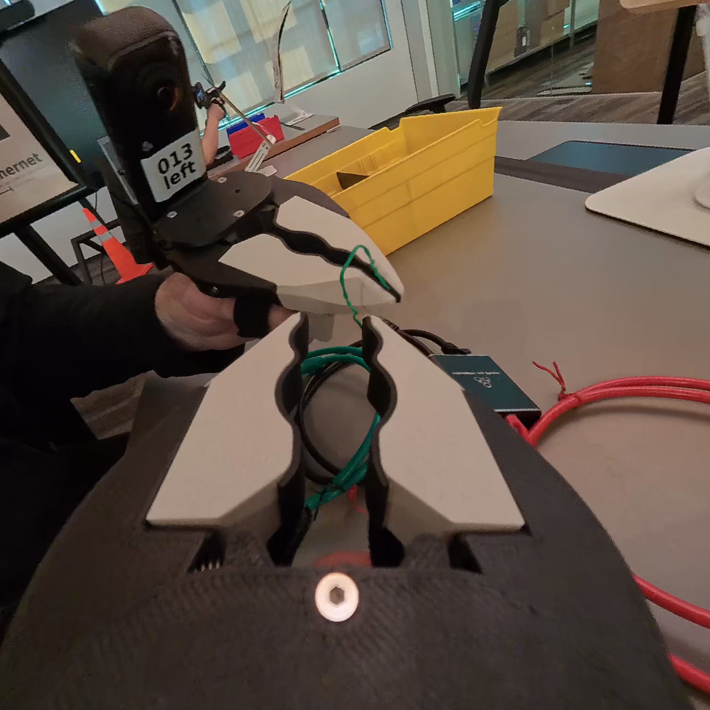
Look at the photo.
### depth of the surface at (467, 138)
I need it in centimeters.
The surface at (467, 138) sits about 43.4 cm away.

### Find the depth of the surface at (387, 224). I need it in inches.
Around 17.4 in.

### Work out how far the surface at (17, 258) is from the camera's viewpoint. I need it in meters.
The surface at (17, 258) sits about 3.498 m away.

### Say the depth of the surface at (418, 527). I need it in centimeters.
The surface at (418, 527) sits about 6.9 cm away.

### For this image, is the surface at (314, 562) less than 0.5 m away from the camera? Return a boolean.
True

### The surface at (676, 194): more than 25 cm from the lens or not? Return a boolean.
True

